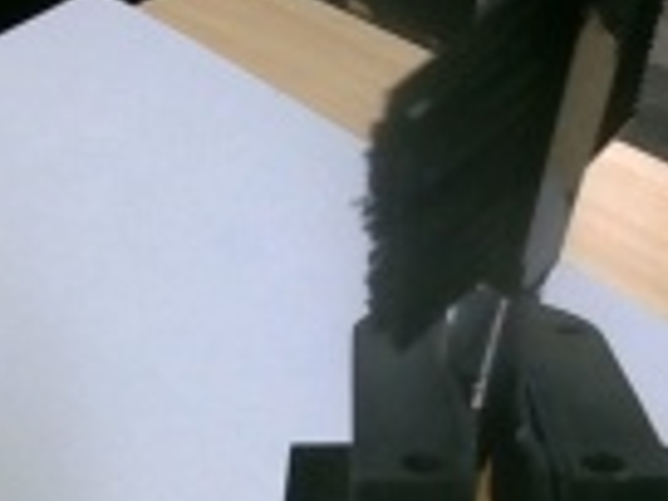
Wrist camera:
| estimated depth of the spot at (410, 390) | 0.091m |
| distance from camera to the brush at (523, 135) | 0.079m |
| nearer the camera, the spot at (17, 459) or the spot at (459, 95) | The spot at (459, 95) |
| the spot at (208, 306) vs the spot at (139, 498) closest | The spot at (139, 498) |
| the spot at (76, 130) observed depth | 0.565m |
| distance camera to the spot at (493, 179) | 0.079m |
